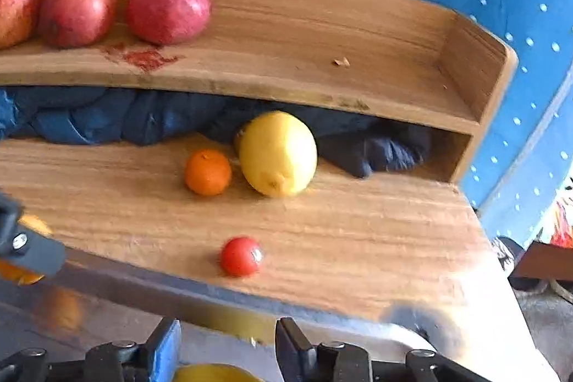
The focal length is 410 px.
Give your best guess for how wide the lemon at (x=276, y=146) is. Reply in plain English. Measured across, the lemon at (x=276, y=146) comes to 5.3 cm.
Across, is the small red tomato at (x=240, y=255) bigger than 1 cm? Yes
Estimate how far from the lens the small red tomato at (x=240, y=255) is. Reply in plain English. Looking through the camera, the small red tomato at (x=240, y=255) is about 23.9 cm away.
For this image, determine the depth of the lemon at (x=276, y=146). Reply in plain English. In camera coordinates, the lemon at (x=276, y=146) has a depth of 26.8 cm.
